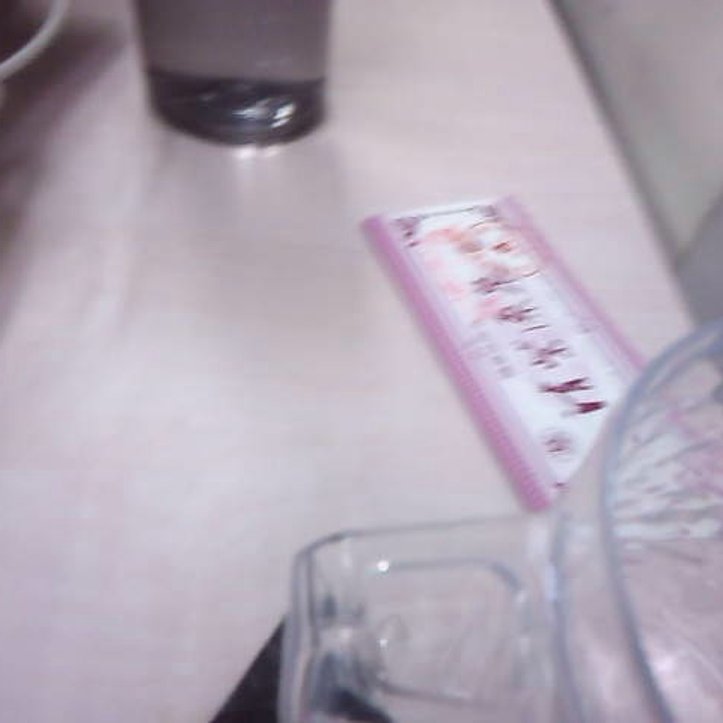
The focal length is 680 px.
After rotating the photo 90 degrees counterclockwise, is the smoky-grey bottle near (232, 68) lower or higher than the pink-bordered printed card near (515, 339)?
lower
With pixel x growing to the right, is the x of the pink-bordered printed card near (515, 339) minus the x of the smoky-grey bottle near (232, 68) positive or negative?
positive
